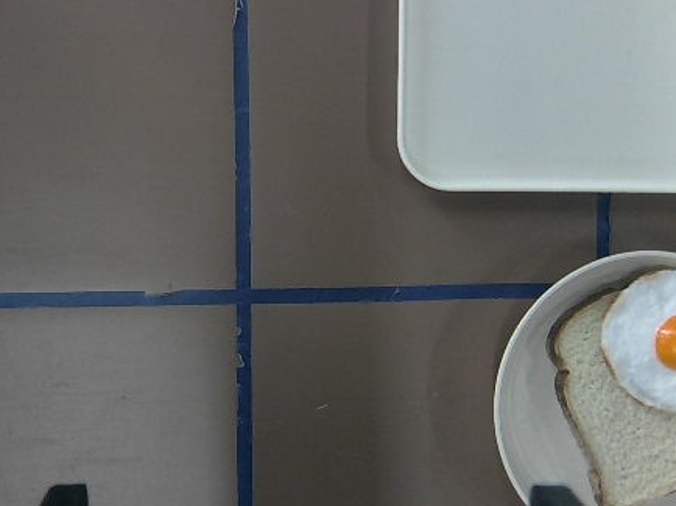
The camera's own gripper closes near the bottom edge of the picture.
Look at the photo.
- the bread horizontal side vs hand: right
